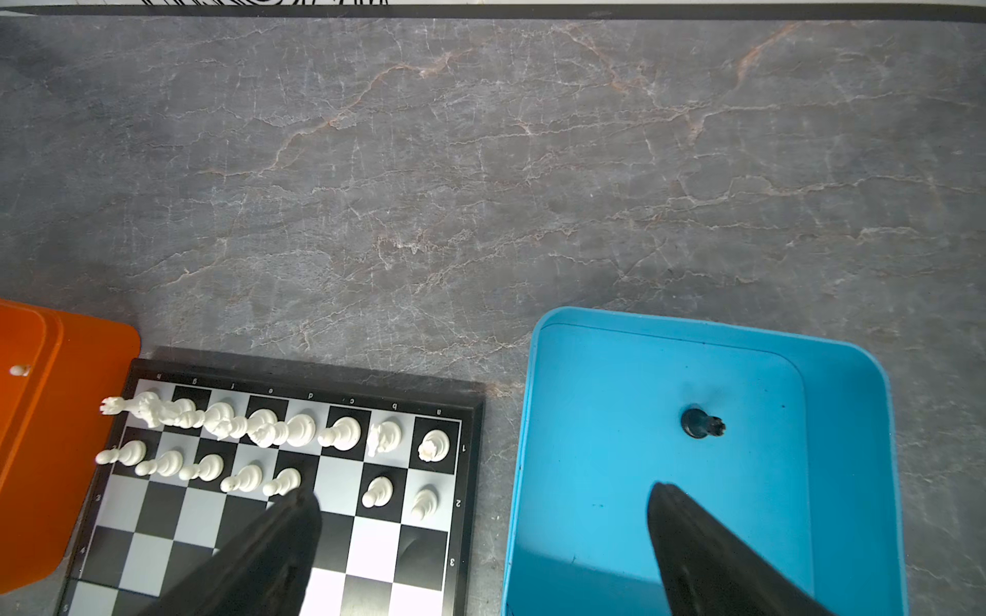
Query: Coming at the pawn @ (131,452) from the side nearest the gripper: is that from the right or left in the image?
Result: right
Query: Which way should the wrist camera pan, left or right, to push the blue tray @ (796,478) out of the image soonest?
Result: left
Query: Which of the gripper's sides, right or left, faces away from the pawn from the wrist camera's view?
Result: right
